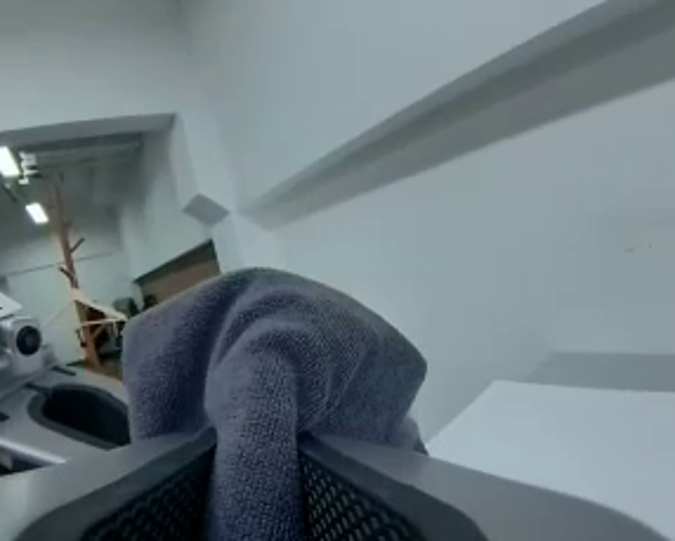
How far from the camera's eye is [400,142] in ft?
3.871

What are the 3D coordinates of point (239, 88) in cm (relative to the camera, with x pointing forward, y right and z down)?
(157.7, -45.0, -89.3)

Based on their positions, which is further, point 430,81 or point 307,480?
point 430,81

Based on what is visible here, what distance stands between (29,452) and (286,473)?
0.130 metres

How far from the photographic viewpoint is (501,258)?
1017 millimetres

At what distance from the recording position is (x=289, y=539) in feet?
0.268

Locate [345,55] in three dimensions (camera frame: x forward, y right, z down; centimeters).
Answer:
(106.1, 5.0, -68.9)

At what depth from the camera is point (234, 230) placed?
1927 mm

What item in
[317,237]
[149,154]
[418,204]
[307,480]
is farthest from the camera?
[149,154]

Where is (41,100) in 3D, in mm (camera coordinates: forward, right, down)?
(1330, -1489, -898)

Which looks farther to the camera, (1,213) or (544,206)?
(1,213)

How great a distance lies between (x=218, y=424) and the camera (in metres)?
0.093

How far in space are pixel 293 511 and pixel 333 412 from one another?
3.5cm

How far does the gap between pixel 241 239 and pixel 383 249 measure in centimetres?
89.9

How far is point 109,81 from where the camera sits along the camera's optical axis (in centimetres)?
155.8

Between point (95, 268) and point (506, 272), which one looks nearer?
point (506, 272)

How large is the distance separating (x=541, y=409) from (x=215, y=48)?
204.6 centimetres

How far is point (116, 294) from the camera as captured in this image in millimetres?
5807

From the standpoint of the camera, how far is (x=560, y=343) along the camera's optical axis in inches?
36.50

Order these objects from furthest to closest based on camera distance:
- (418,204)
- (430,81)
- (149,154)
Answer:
(149,154) → (418,204) → (430,81)

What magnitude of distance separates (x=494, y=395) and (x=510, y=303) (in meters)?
0.768

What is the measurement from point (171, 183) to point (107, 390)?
3.263 metres

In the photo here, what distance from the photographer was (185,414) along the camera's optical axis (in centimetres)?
10.3
